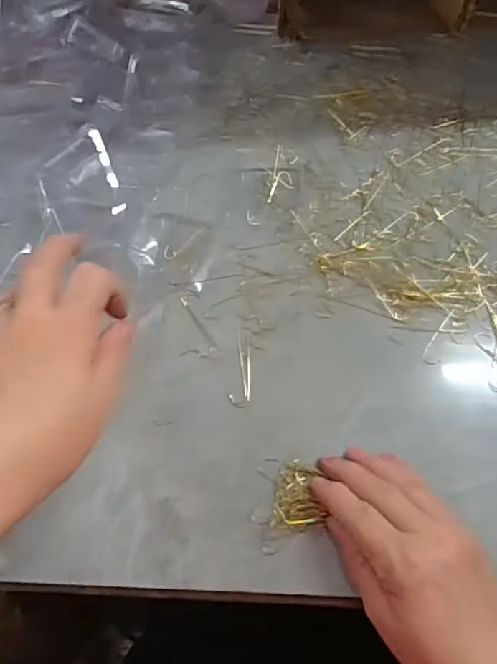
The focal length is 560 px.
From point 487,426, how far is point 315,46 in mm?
441

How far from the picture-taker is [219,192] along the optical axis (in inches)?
19.67

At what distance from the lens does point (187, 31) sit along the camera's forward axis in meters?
0.599

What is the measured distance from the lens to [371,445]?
0.376 metres

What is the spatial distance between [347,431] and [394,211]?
0.207 metres

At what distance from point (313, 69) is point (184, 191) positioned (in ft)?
0.702

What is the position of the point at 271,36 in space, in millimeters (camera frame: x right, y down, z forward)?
(25, -320, 602)

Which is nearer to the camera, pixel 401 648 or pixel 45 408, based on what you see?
pixel 45 408

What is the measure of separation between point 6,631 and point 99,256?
507mm

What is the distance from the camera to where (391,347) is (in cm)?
41.4

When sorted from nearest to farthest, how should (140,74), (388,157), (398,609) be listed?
(398,609) < (388,157) < (140,74)

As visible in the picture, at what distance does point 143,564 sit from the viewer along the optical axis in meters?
0.353

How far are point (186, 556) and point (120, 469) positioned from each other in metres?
0.075

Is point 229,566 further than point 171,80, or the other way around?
point 171,80

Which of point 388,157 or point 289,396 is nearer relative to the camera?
point 289,396

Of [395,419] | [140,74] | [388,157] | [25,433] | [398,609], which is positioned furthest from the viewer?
[140,74]

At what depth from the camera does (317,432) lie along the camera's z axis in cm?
38.5

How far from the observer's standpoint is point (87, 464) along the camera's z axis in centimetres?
38.5

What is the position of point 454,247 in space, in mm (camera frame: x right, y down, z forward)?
(169, -70, 455)

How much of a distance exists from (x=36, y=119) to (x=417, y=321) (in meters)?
0.387

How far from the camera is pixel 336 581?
333 millimetres

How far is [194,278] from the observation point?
45.9 cm

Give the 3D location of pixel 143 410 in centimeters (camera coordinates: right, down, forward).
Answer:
(-7.7, 5.7, 40.5)
